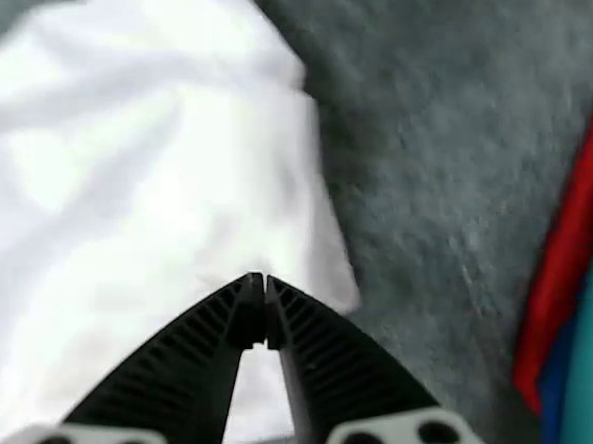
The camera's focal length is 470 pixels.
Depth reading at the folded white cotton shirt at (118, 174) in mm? 175 mm.
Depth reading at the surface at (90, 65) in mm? 163 mm.
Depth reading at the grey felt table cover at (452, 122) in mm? 181 mm.
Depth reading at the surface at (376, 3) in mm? 166 mm.
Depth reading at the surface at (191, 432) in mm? 78 mm.
